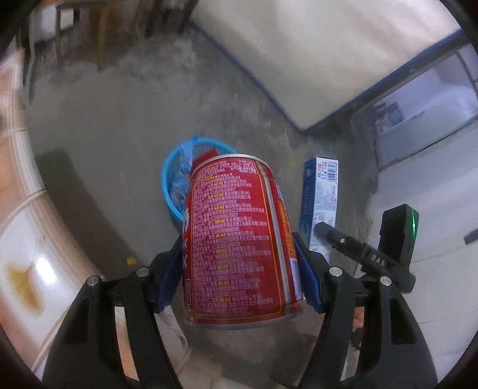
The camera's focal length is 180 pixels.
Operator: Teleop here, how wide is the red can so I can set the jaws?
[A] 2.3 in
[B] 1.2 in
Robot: A
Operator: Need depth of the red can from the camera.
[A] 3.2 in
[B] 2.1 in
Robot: A
